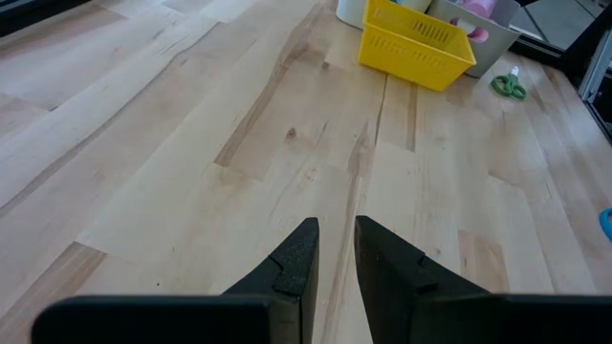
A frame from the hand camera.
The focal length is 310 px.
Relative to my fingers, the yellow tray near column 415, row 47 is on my right.
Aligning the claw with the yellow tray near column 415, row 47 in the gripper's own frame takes 4.8 in right and 2.9 in up.
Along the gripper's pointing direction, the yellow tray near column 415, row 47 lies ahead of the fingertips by 12.5 in.
